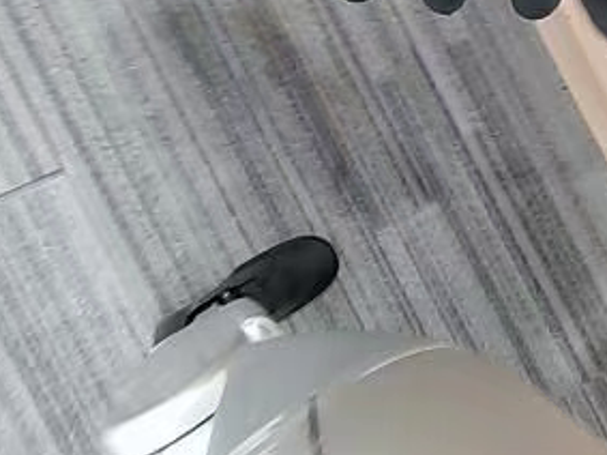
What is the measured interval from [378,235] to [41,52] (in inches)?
14.24

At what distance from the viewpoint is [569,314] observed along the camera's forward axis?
701mm

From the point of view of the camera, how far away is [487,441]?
14.4 centimetres

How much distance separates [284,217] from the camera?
0.668 m

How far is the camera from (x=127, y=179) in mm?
653

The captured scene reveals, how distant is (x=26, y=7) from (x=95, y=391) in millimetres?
358

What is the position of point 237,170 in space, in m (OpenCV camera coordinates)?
(-0.063, -0.057, 0.665)

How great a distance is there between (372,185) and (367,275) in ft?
0.300

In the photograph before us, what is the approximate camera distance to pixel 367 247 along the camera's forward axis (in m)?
0.677

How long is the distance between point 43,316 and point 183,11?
31.0 cm

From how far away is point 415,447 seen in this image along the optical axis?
149 mm

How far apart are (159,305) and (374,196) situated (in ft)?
0.749

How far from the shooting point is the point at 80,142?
2.134ft

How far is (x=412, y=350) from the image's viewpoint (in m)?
0.193

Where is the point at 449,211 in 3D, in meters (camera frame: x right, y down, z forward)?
(0.154, -0.017, 0.690)

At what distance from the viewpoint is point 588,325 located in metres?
0.703

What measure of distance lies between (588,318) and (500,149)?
0.681 feet

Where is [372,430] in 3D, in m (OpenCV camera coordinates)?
(0.017, 0.047, 0.160)
